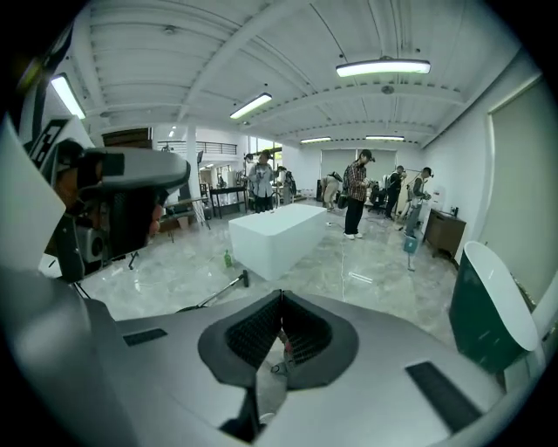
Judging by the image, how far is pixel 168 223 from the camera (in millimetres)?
2815

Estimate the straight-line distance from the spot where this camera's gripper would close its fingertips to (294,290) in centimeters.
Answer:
136.5

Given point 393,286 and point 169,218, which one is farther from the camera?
point 169,218

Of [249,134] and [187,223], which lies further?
[249,134]

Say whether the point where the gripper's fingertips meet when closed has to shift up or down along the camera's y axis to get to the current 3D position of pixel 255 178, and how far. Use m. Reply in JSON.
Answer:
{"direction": "up", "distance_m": 0.889}

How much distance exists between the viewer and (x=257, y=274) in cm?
154.9

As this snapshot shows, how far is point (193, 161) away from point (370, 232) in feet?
15.822

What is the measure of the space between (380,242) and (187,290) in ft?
10.504

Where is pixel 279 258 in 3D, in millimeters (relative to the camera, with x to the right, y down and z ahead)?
(-26, 360, 1413)

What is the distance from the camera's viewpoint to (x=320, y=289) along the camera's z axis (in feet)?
4.276

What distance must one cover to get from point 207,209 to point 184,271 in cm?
267.0

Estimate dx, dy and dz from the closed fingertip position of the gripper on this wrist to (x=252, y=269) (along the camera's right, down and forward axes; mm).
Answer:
(-367, 500, 1506)

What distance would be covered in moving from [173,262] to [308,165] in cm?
582.6

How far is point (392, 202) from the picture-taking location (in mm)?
3541

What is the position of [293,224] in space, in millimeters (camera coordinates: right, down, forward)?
(133, -11, 1509)

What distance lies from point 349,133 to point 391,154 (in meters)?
1.976

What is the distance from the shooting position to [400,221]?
3437mm

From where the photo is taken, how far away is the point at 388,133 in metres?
2.888

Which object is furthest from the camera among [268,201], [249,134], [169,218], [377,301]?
[249,134]

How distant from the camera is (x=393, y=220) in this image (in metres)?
3.494

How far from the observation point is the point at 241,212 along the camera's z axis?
14.427 feet

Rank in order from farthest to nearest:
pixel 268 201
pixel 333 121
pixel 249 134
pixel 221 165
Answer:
1. pixel 221 165
2. pixel 249 134
3. pixel 333 121
4. pixel 268 201

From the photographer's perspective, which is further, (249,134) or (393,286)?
(249,134)

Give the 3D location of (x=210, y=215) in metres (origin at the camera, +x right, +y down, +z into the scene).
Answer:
(-2.223, -0.332, 3.820)

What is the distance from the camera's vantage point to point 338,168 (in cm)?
512.5

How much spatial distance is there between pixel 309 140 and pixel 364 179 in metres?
3.587

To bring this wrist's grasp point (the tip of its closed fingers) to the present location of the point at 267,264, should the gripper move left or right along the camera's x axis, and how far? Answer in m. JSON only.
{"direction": "left", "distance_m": 0.149}
